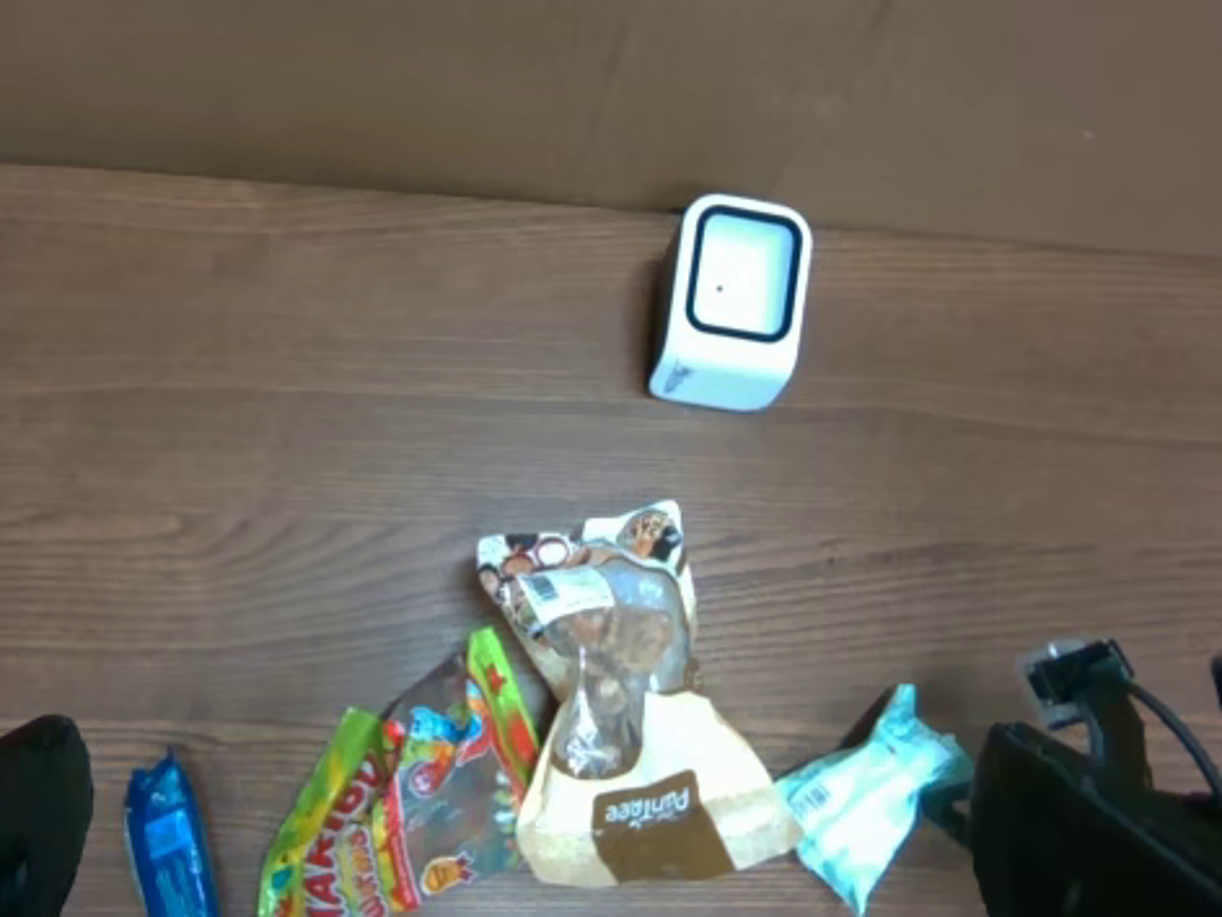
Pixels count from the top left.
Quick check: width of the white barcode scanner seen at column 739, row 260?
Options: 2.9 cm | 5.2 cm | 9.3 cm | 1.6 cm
9.3 cm
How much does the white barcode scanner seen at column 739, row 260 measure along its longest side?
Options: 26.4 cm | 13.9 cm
13.9 cm
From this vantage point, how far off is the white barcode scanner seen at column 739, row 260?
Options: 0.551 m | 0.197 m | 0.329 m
0.551 m
